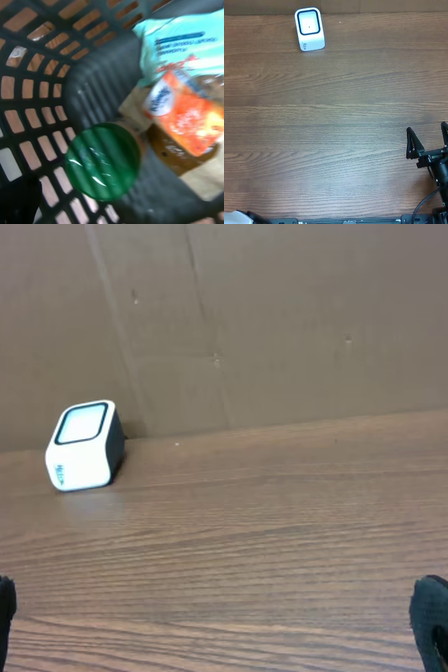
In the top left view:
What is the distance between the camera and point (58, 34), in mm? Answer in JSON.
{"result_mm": 188}

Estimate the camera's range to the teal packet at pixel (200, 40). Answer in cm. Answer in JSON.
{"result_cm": 18.7}

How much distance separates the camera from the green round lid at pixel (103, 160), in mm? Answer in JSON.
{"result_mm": 174}

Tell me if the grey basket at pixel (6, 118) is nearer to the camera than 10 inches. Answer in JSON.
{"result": true}

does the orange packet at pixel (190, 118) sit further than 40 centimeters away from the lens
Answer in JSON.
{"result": false}

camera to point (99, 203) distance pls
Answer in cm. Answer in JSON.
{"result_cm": 23.1}

